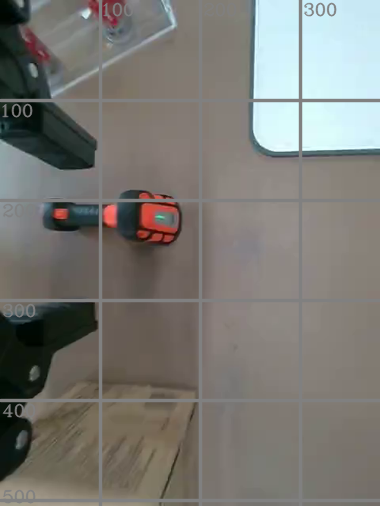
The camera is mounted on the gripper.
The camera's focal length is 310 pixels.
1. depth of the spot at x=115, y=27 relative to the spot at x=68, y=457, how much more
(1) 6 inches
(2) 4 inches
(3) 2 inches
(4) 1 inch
1
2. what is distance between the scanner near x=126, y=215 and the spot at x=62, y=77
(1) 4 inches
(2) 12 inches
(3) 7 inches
2
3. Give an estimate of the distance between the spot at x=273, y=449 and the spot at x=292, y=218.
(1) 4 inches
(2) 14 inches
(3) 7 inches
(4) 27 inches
2
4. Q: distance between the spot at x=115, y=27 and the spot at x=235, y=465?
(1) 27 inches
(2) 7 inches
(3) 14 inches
1
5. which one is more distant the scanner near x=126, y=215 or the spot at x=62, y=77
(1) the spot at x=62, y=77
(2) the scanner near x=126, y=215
1
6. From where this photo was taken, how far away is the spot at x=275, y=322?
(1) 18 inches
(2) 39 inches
1
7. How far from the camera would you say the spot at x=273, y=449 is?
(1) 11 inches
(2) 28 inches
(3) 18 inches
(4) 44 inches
3
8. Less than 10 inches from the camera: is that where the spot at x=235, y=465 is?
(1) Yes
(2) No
2
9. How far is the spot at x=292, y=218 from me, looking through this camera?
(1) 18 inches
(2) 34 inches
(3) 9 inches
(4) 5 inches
1
